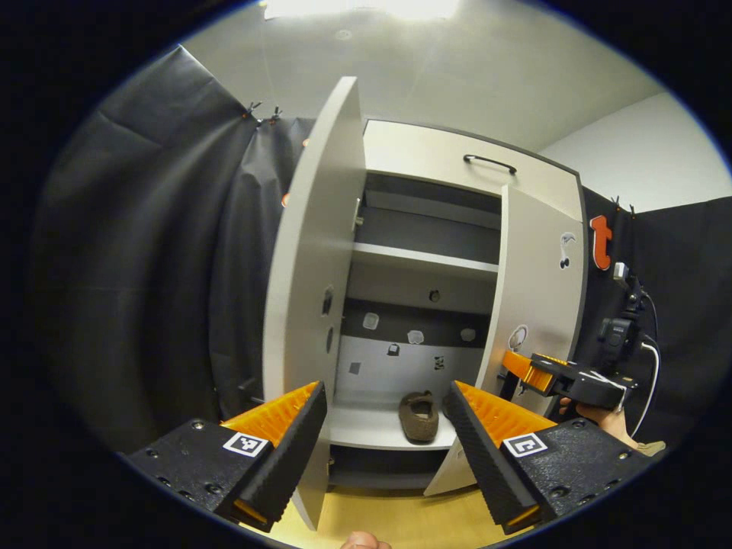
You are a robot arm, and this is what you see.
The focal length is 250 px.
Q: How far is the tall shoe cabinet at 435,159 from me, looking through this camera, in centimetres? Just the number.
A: 39.6
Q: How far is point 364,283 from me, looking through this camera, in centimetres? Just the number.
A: 65.4
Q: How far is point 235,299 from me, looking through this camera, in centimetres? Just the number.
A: 62.3
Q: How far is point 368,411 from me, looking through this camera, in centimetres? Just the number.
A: 53.8
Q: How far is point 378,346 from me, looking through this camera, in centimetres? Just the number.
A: 64.8
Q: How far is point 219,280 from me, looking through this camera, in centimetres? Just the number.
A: 60.4
